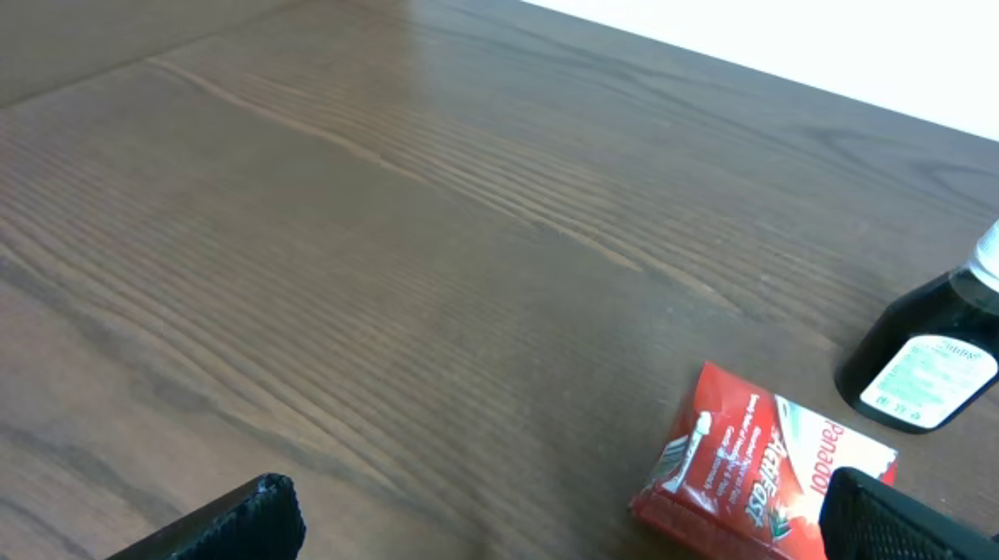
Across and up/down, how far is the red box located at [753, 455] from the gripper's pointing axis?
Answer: Right by 0.081m; down by 0.075m.
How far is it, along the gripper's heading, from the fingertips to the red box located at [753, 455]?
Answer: 0.097m.
